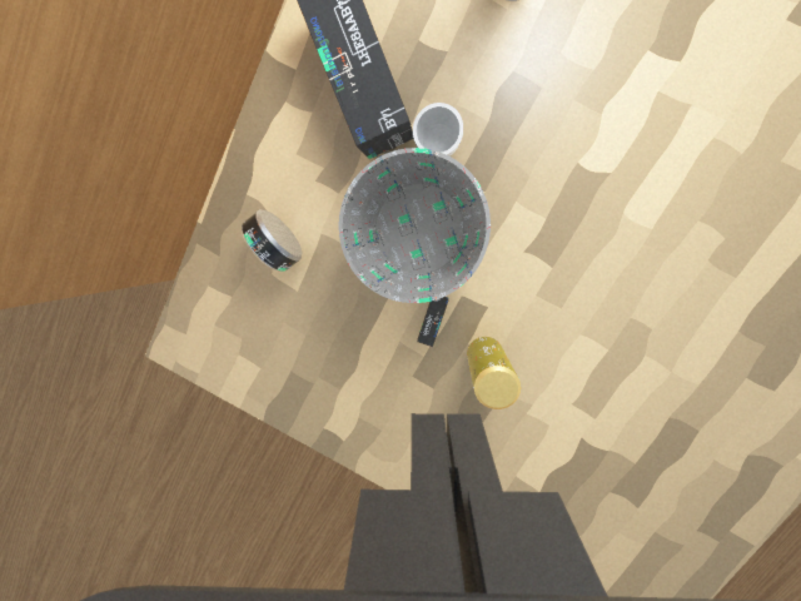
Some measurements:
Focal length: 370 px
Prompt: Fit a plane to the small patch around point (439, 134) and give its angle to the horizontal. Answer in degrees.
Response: 0°.

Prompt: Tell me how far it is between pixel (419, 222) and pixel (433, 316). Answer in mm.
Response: 135 millimeters.

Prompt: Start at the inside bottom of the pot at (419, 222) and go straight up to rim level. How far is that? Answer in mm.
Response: 118 millimeters.

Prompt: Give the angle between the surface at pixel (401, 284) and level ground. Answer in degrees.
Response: 81°.

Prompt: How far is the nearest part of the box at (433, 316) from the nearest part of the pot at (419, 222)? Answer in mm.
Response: 21 millimeters.

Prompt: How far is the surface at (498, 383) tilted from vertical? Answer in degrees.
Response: 90°.

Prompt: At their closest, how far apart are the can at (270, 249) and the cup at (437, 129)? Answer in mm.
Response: 214 millimeters.

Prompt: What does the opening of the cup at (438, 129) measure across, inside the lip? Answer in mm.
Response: 53 millimeters.

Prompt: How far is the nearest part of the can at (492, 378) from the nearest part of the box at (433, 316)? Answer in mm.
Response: 51 millimeters.

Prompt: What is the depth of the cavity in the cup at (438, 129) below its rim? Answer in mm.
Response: 54 millimeters.

